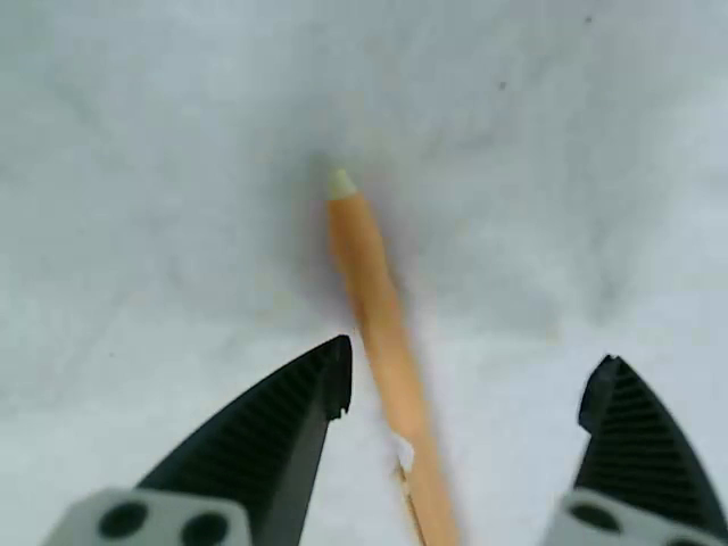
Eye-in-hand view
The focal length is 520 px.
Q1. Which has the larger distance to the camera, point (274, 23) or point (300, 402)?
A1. Point (274, 23).

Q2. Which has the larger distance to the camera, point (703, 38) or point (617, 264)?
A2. Point (617, 264).

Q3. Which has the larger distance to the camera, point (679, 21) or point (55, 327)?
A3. Point (55, 327).

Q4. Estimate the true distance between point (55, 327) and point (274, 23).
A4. 12.8 cm.

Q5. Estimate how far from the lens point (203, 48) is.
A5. 14.9 cm.

